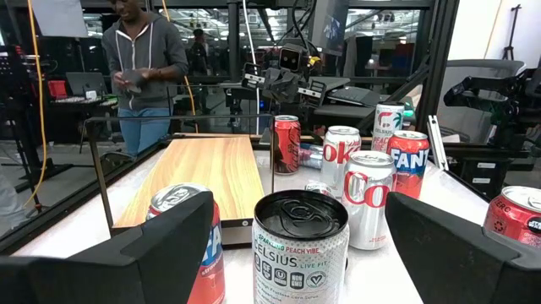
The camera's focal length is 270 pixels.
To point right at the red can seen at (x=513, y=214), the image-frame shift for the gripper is down.
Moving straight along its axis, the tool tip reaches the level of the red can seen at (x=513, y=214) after 0.113 m.
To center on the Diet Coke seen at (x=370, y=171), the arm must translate right.
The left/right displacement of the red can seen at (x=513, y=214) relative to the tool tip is 0.204 m to the right.
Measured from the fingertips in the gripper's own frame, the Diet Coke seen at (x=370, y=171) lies 0.104 m to the right, 0.072 m down and 0.199 m forward.
